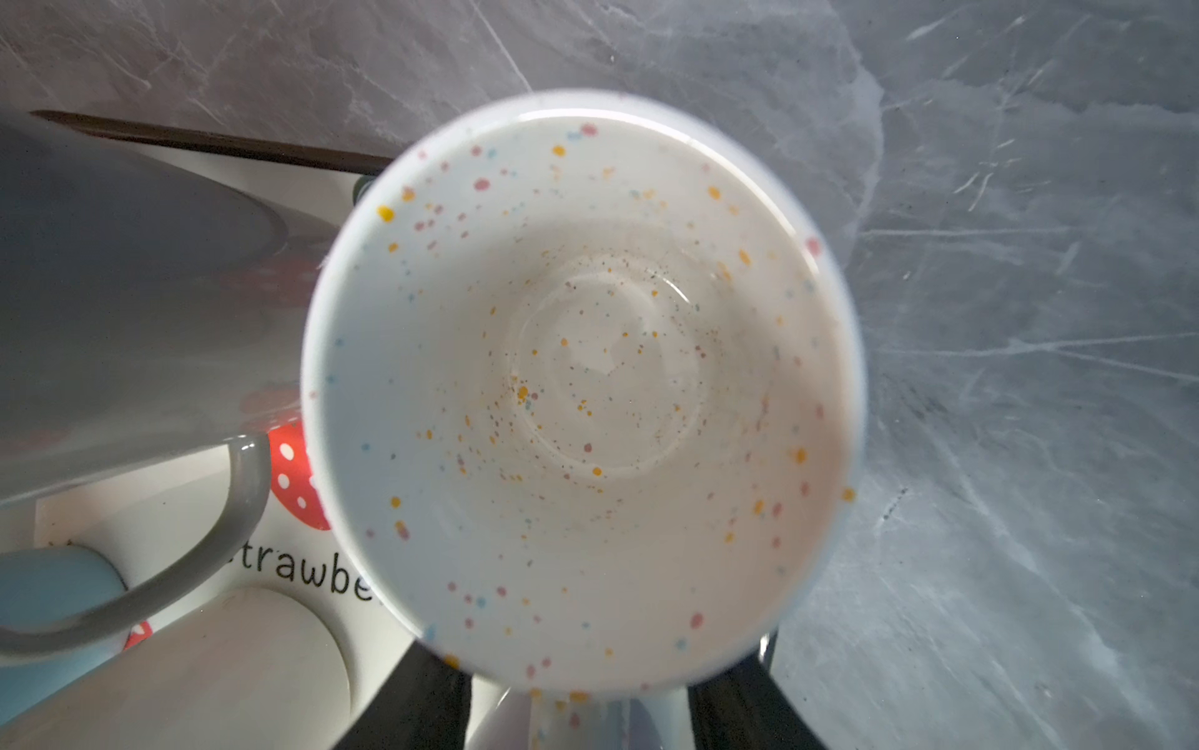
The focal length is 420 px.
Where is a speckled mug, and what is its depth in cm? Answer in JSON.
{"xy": [584, 379], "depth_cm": 15.3}
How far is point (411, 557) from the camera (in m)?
0.078
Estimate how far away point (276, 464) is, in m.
0.183
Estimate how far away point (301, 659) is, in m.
0.164
